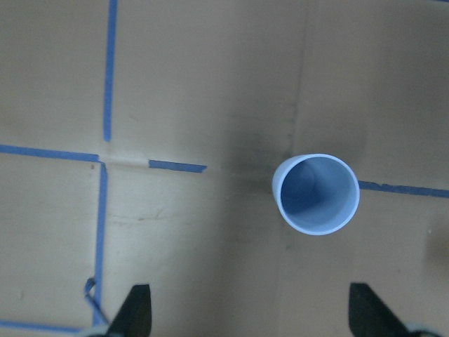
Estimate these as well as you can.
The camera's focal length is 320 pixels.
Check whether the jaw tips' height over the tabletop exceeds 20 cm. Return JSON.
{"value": true}

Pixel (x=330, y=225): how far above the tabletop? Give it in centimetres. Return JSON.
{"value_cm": 9.5}

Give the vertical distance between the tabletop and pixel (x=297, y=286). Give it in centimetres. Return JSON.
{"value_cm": 0.0}

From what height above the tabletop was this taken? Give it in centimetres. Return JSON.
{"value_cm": 41.0}

